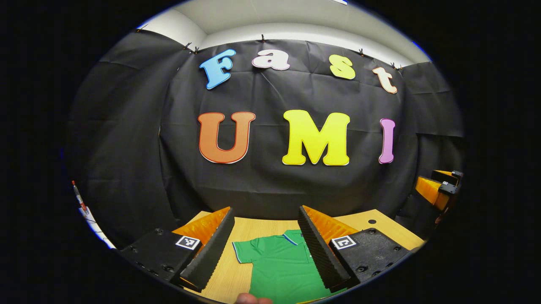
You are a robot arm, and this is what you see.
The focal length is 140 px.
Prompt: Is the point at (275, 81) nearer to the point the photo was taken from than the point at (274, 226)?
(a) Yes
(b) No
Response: b

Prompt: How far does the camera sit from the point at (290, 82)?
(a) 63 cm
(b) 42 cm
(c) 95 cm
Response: a

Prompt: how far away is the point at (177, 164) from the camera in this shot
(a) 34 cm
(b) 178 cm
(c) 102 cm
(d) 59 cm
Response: d

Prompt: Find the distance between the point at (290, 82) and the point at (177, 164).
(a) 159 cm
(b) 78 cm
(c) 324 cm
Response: b

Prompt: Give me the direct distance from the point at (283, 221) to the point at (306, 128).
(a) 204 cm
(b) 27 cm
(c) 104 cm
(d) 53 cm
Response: d

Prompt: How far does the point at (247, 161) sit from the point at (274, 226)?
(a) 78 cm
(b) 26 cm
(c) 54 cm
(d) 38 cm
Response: d

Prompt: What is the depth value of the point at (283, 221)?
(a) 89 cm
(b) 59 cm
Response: b

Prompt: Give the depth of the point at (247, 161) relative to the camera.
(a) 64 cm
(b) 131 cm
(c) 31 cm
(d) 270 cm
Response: a

